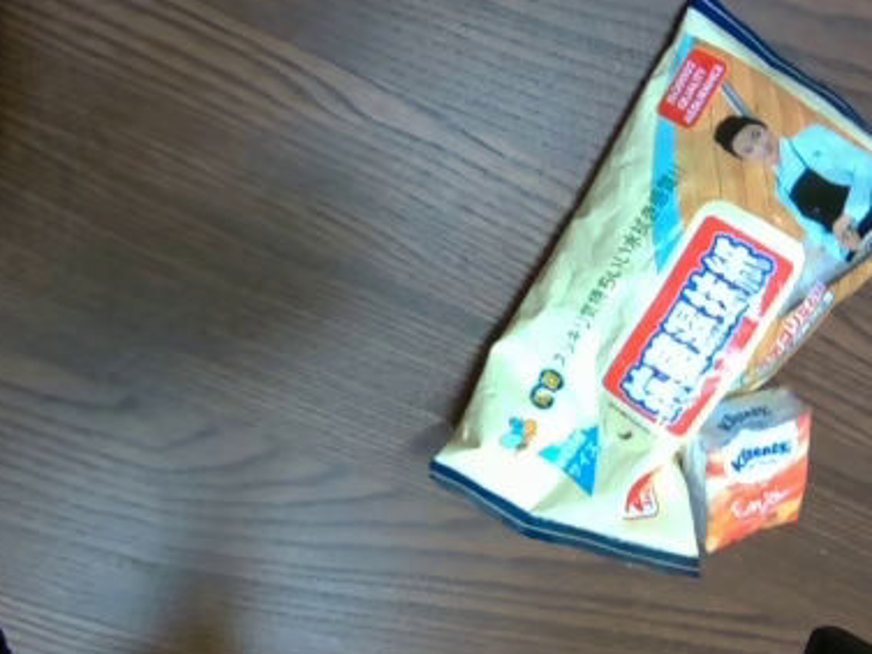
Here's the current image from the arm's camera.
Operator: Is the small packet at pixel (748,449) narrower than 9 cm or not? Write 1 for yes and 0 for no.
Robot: 1
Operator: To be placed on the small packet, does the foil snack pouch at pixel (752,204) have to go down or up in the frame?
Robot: down
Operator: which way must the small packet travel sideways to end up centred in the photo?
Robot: left
